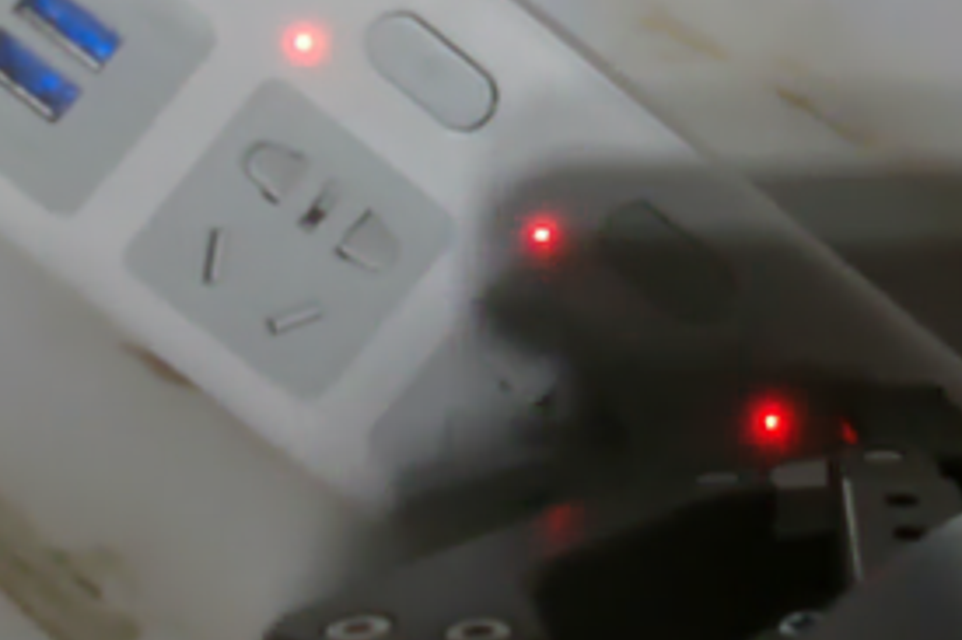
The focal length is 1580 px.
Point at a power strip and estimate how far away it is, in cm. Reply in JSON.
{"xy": [134, 15], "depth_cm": 21.7}
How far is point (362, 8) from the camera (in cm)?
21.9
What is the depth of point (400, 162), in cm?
22.0
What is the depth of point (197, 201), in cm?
21.9
